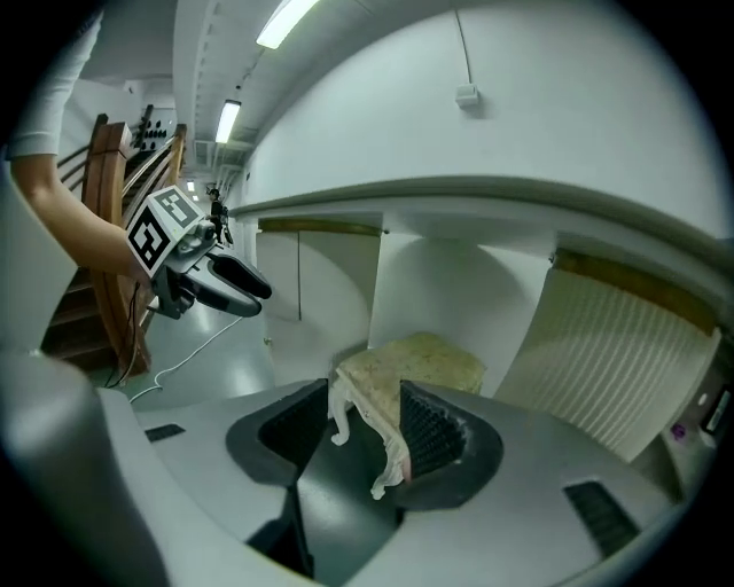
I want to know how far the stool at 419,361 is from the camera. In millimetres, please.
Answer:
410 millimetres
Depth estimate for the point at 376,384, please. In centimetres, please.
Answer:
33.8 centimetres
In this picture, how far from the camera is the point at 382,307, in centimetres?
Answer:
84.5 centimetres
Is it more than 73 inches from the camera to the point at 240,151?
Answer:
Yes
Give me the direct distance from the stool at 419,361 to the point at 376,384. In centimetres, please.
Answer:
13.3 centimetres
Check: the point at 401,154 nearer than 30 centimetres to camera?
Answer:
No
